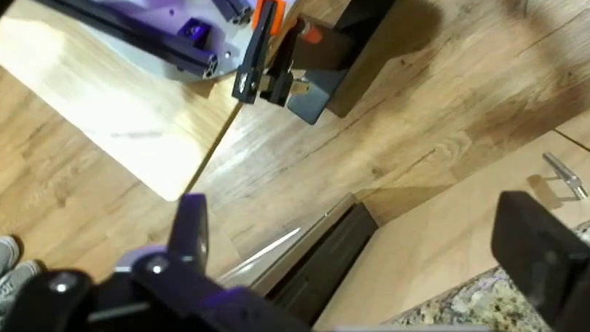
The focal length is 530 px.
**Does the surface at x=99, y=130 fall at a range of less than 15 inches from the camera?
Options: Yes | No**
No

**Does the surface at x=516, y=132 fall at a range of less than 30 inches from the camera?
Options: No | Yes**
No

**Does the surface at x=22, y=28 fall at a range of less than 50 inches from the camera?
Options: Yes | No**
Yes

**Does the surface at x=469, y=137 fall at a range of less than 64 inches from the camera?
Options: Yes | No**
Yes

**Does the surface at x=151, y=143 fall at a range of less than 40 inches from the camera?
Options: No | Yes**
Yes

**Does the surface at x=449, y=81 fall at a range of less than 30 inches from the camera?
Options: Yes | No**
No

